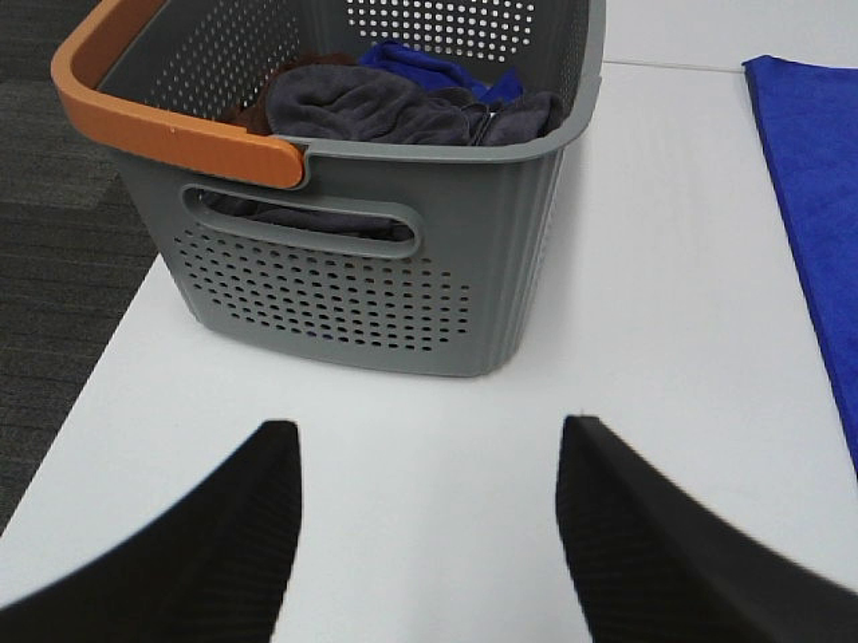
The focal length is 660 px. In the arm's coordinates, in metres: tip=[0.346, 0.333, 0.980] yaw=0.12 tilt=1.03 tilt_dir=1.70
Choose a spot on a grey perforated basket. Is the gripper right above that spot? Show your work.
Grey perforated basket: at (362, 280)
Going straight down, the gripper lands: below the image
Gap right in the image ≈ -0.033 m
Gap up in the image ≈ 0.172 m
Image right, in the arm's axes = (cos(yaw), sin(yaw)) = (cos(0.12), sin(0.12)) = (0.993, 0.120)
Image up, in the arm's axes = (-sin(yaw), cos(yaw)) = (-0.120, 0.993)
Move = gap right × image right + gap up × image up = -0.033 × (0.993, 0.120) + 0.172 × (-0.120, 0.993) = (-0.053, 0.167) m
New position = tip + move = (0.346, 0.333) + (-0.053, 0.167) = (0.293, 0.500) m
Length of the move = √((-0.053)² + 0.167²) = 0.175 m
Lined up (within 0.02 m)? 0.175 ≥ 0.02, so no
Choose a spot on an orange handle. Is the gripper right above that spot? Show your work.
Orange handle: at (161, 121)
Going straight down, the gripper lands: below the image
Gap right in the image ≈ -0.113 m
Gap up in the image ≈ 0.185 m
Image right, in the arm's axes = (cos(yaw), sin(yaw)) = (cos(0.12), sin(0.12)) = (0.993, 0.120)
Image up, in the arm's axes = (-sin(yaw), cos(yaw)) = (-0.120, 0.993)
Move = gap right × image right + gap up × image up = -0.113 × (0.993, 0.120) + 0.185 × (-0.120, 0.993) = (-0.134, 0.170) m
New position = tip + move = (0.346, 0.333) + (-0.134, 0.170) = (0.212, 0.503) m
Length of the move = √((-0.134)² + 0.170²) = 0.216 m
Lined up (within 0.02 m)? 0.216 ≥ 0.02, so no
